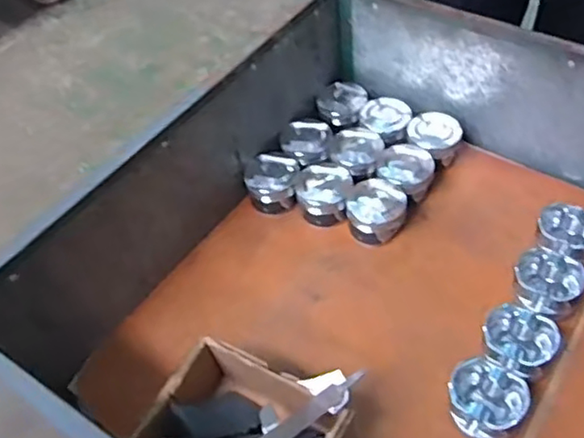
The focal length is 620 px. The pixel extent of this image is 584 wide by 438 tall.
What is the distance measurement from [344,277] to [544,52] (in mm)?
412

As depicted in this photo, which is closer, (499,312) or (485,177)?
(499,312)

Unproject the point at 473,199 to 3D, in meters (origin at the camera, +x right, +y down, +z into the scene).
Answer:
(0.280, -0.031, 0.943)

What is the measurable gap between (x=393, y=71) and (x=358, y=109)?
0.084 meters

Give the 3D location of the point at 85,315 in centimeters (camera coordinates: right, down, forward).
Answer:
(-26.1, 12.1, 81.8)

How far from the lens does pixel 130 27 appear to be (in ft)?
6.773

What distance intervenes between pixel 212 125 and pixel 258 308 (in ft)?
0.828

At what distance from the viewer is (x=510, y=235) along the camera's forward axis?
87.9cm

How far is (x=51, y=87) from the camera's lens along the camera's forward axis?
6.148 feet

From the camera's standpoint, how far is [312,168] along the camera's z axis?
3.057 ft

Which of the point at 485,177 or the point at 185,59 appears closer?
the point at 485,177

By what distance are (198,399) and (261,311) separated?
0.144 metres

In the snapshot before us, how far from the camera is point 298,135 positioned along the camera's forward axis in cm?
99.8

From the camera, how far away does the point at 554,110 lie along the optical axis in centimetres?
87.9

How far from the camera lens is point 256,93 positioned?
900 millimetres

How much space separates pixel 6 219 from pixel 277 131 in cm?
89.2

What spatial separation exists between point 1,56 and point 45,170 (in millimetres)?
569

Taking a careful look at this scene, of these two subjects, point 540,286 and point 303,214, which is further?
point 303,214

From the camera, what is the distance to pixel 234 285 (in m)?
0.876

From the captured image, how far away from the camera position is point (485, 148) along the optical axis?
100.3 cm

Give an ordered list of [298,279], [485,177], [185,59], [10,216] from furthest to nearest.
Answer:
[185,59] > [10,216] > [485,177] > [298,279]

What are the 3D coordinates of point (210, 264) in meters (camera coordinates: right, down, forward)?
(-0.115, 0.063, 0.906)

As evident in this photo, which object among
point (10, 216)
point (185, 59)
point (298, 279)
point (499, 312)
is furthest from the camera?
point (185, 59)
